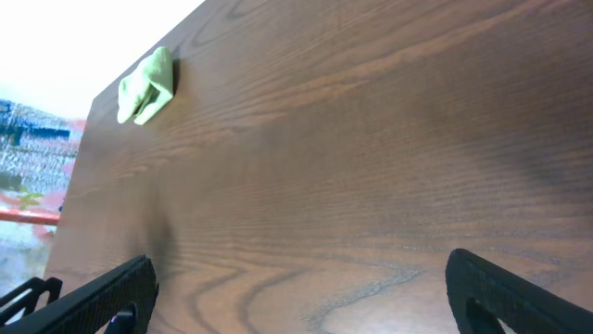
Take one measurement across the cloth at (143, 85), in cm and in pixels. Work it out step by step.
Actual span ≈ 8.1 cm
Edge pixels: (132, 73), (162, 106)
Span in the image = √((162 − 132)² + (106 − 73)²) = 45 px
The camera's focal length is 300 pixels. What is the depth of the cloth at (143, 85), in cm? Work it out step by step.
Distance from the camera = focal length × actual span / span in the image = 300 × 8.1 / 45 = 54.0 cm
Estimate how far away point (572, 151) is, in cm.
18.5
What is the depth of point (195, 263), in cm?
39.5
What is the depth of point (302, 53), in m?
0.37
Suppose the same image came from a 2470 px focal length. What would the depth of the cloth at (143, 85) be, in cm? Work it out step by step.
Distance from the camera = focal length × actual span / span in the image = 2470 × 8.1 / 45 = 444.6 cm
